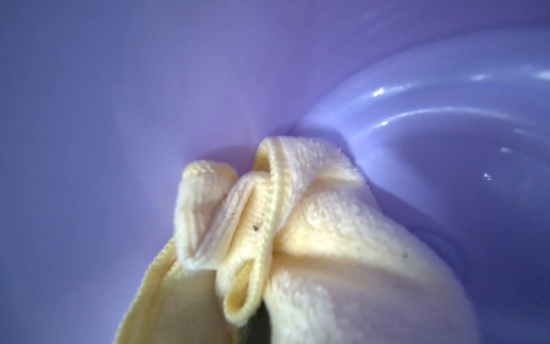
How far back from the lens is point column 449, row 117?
2.7 inches from the camera.
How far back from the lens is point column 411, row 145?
2.9 inches from the camera.
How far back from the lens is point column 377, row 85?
2.7 inches from the camera.
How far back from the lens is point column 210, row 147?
2.6 inches from the camera.
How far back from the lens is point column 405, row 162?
3.1 inches from the camera.
